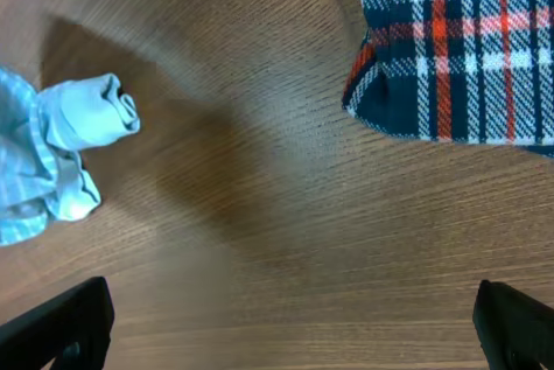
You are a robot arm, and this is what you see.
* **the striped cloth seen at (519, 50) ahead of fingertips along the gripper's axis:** 4.8 centimeters.
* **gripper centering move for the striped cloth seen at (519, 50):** 6.7 centimeters to the right, 5.3 centimeters up.
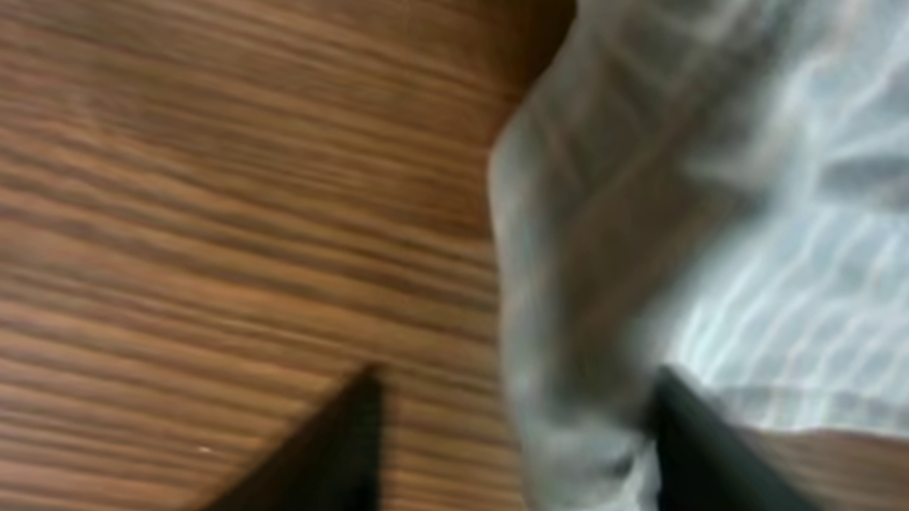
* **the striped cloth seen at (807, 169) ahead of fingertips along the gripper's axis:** 3.2 centimeters.
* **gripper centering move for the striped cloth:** 5.4 centimeters to the right, 2.4 centimeters up.
